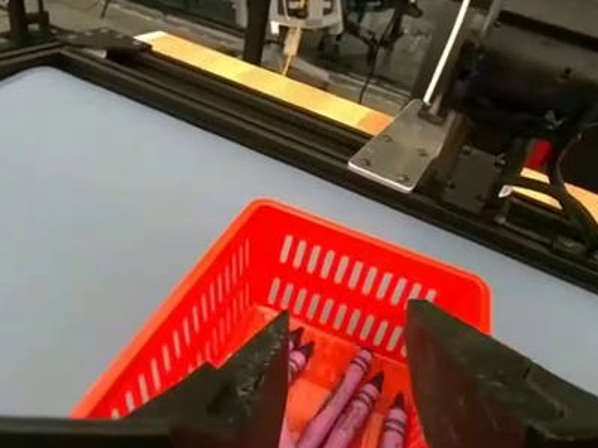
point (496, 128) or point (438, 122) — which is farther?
point (438, 122)

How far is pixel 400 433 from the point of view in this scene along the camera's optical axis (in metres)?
0.196

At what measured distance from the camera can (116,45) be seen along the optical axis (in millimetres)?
461

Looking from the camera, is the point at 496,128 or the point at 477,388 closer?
the point at 477,388

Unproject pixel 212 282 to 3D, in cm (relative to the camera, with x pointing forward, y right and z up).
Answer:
(19.4, -3.5, -2.4)

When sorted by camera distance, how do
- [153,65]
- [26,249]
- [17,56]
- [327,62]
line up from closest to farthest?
[26,249] → [17,56] → [153,65] → [327,62]

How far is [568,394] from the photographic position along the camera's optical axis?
63 mm

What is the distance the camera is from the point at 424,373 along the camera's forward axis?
0.294 feet

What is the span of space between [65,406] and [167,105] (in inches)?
10.85

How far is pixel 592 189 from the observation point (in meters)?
0.608

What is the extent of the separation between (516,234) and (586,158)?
34.8 cm

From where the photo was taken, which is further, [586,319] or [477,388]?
[586,319]

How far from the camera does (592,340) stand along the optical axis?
279 millimetres

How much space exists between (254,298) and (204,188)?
0.110 m

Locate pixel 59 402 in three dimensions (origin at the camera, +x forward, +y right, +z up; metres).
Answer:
(0.187, -0.095, -0.071)

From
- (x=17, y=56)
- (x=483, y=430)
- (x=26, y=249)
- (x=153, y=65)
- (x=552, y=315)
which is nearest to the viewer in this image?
(x=483, y=430)

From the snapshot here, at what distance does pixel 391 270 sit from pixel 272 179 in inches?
6.05

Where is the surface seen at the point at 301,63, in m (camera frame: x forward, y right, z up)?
(2.967, 0.016, 0.971)

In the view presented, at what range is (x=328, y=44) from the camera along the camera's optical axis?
124.63 inches

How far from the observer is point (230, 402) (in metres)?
0.060

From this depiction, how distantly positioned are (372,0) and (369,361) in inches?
132.44

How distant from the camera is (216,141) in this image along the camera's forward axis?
37.9cm

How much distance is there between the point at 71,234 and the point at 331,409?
0.170 m
